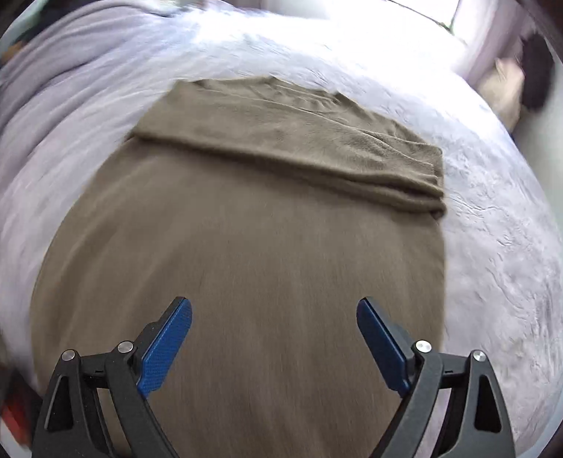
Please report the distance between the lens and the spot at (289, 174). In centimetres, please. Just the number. 22.0
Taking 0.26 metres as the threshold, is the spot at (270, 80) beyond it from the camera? Yes
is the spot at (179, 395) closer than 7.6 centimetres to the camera No
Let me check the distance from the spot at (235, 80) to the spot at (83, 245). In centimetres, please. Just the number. 34.1
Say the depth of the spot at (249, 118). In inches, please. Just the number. 10.4
